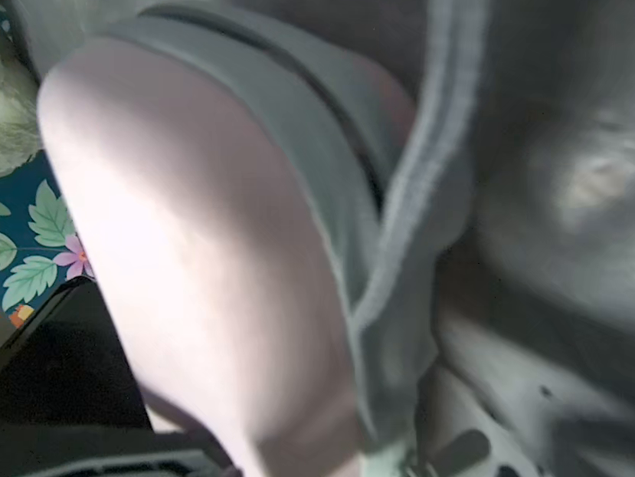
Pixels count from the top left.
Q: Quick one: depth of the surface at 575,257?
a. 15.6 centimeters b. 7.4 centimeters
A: b. 7.4 centimeters
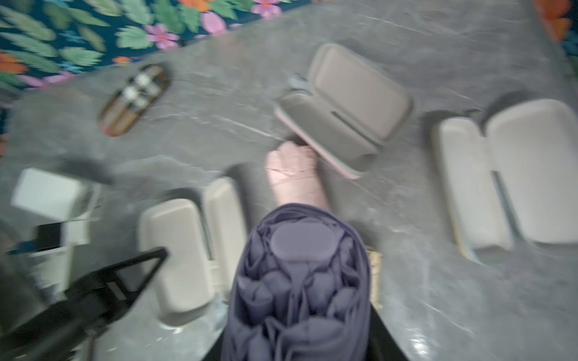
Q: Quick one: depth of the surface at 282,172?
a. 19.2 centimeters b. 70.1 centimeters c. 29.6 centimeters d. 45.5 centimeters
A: c. 29.6 centimeters
